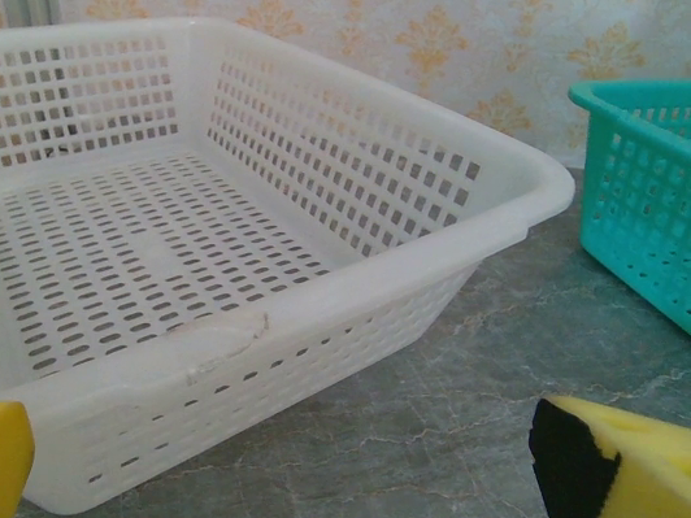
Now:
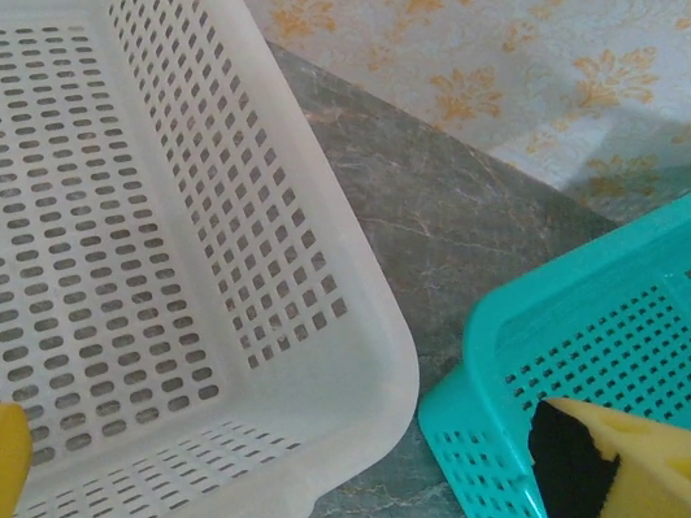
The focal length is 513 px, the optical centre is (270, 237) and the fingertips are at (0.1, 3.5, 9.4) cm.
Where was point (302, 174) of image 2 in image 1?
[402, 108]
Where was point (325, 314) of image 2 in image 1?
[463, 187]
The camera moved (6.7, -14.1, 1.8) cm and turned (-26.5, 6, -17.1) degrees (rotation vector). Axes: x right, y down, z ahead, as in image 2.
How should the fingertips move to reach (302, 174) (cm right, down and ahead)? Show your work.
Same point in image 1: (402, 108)
Lens distortion: small
With the camera's turn undone = (402, 108) rotated by (26.5, -6, 17.1) degrees = (450, -136)
Shift in y = -136 - 174 = -310 px
Pixels from centre = -136 - 237 = -373 px
Depth = (focal length * move down - pixels from centre * move ahead) / shift = (513 * (-14.1) - (-373) * 1.8) / (-310) = (-7233.3 - (-671.4)) / (-310) = -6561.9 / (-310) = 21.2 cm
Right of the camera = (x - centre x) * depth / focal length = (302 - 270) * 21.2 / 513 = 1.3 cm
Down from the camera = (y - centre y) * depth / focal length = (174 - 237) * 21.2 / 513 = -2.6 cm
Offset = (right, down, depth) - fingertips = (1.3, -2.6, 21.2) - (0.1, 3.5, 9.4) = (1.2, -6.1, 11.8) cm
Between the fingers? no
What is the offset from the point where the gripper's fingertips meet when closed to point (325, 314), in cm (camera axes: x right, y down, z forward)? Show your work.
Same point in image 1: (463, 187)
Lens distortion: small
With the camera's turn undone = (463, 187) rotated by (26.5, -6, 17.1) degrees = (470, -10)
Shift in y = -10 - 314 = -324 px
Pixels from centre = -10 - 237 = -247 px
Depth = (focal length * move down - pixels from centre * move ahead) / shift = (513 * (-14.1) - (-247) * 1.8) / (-324) = (-7233.3 - (-444.6)) / (-324) = -6788.7 / (-324) = 21.0 cm
Right of the camera = (x - centre x) * depth / focal length = (325 - 270) * 21.0 / 513 = 2.3 cm
Down from the camera = (y - centre y) * depth / focal length = (314 - 237) * 21.0 / 513 = 3.2 cm
Offset = (right, down, depth) - fingertips = (2.3, 3.2, 21.0) - (0.1, 3.5, 9.4) = (2.2, -0.3, 11.6) cm
Between the fingers? no
